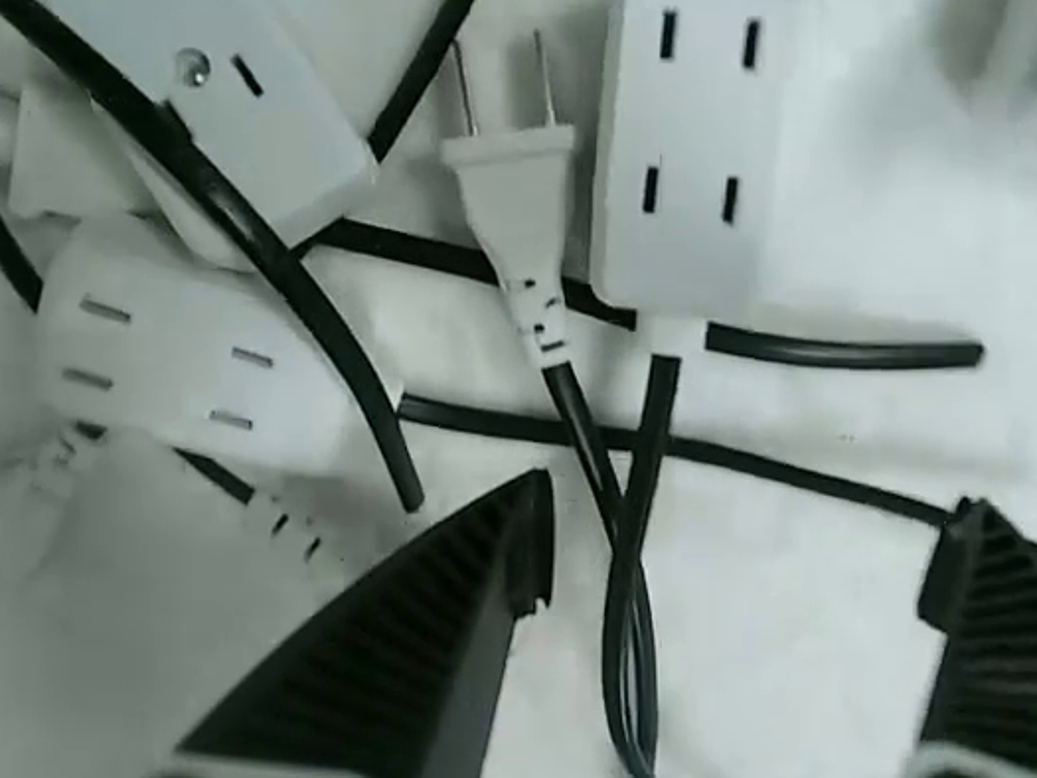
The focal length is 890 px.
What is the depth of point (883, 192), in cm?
15.1
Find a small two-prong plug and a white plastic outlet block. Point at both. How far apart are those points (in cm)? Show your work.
Small two-prong plug: pixel (510, 172), depth ≈ 13.9 cm
White plastic outlet block: pixel (168, 346), depth ≈ 13.8 cm
Gap in the image plane ≈ 5.9 cm
Depth gap = 13.9 - 13.8 = 0.1 cm
Distance = √(gap in the image plane² + depth gap²) = √(5.9² + 0.1²) = 5.9 cm
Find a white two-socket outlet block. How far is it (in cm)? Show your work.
Location: (700, 58)
Edges: (598, 141), (779, 157)
Size in the image = √((779 - 598)² + (157 - 141)²) = 182 px
Physical size ≈ 2.7 cm
Distance = focal length · physical size / size in the image = 890 · 2.7 / 182 = 13.2 cm
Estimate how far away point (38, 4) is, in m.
0.119
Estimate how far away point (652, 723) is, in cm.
17.8
